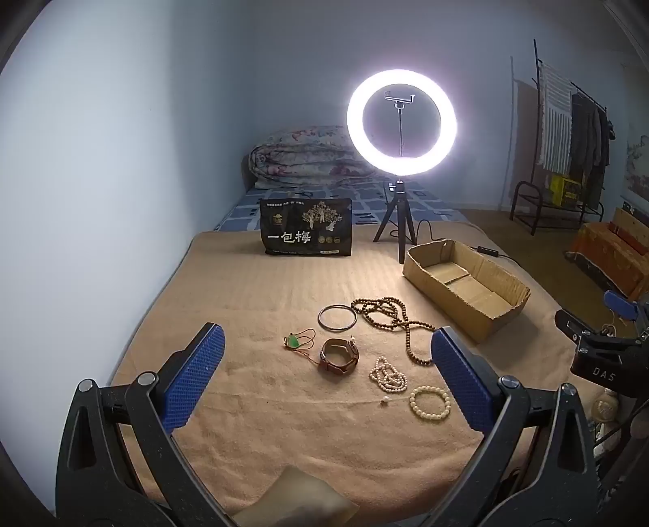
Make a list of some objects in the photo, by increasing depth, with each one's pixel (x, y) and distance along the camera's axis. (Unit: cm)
- white pearl necklace: [389, 380], 32.4 cm
- brown leather watch: [349, 347], 36.7 cm
- brown bead necklace: [392, 307], 45.8 cm
- cardboard box: [480, 296], 46.2 cm
- ring light: [396, 166], 55.3 cm
- black snack bag: [298, 226], 62.4 cm

